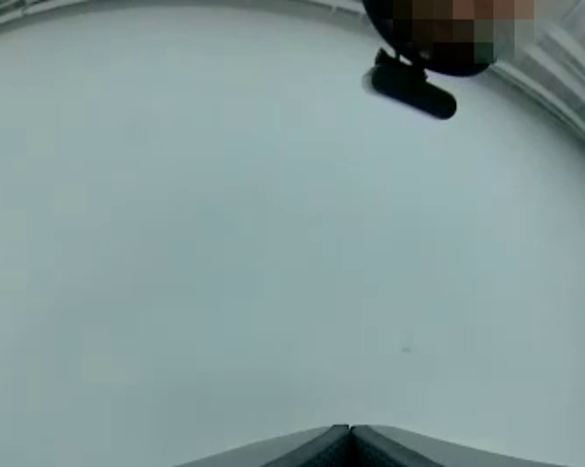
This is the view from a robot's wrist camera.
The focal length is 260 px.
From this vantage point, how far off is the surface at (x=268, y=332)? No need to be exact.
45 cm.

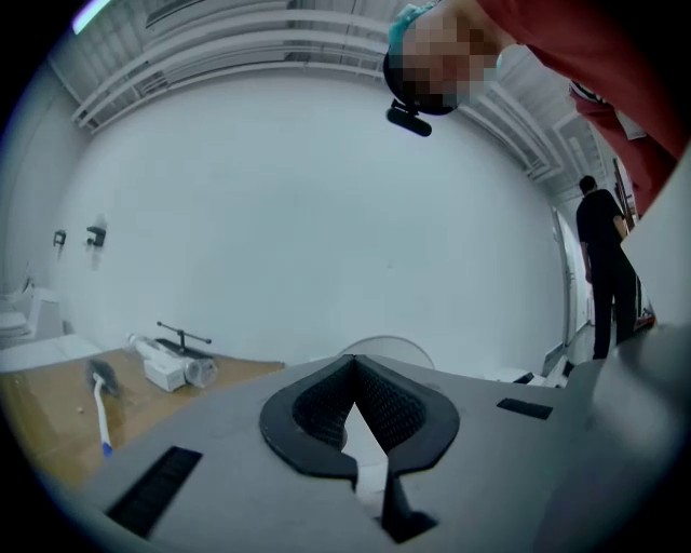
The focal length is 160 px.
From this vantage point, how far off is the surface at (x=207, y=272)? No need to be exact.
50 cm.

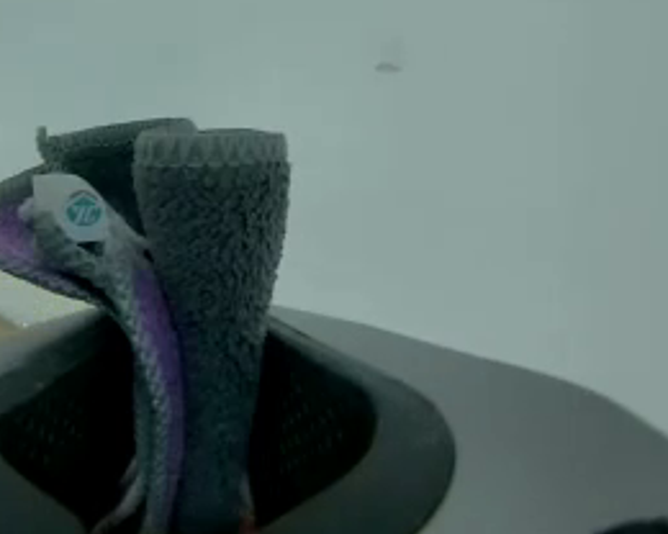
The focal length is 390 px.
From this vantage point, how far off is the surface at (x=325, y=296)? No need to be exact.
44 cm.

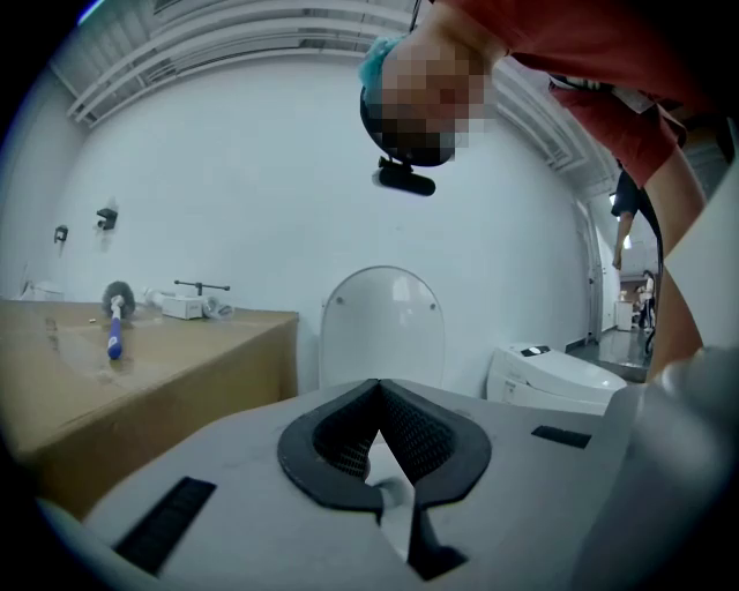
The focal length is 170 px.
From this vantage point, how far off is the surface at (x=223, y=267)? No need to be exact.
55 cm.

